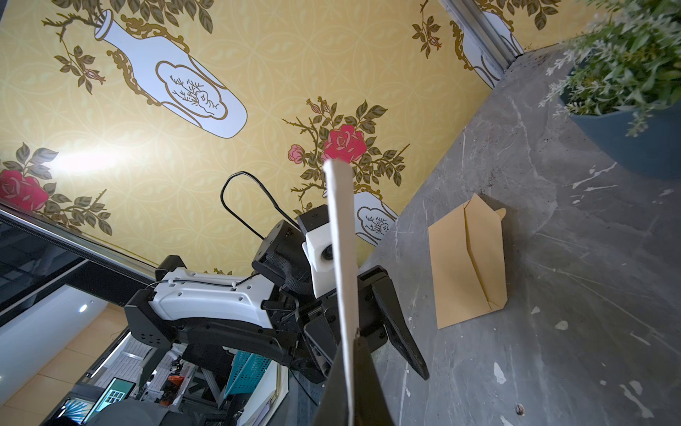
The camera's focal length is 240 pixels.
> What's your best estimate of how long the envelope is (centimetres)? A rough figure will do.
21 cm
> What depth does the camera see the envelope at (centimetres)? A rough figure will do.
42 cm
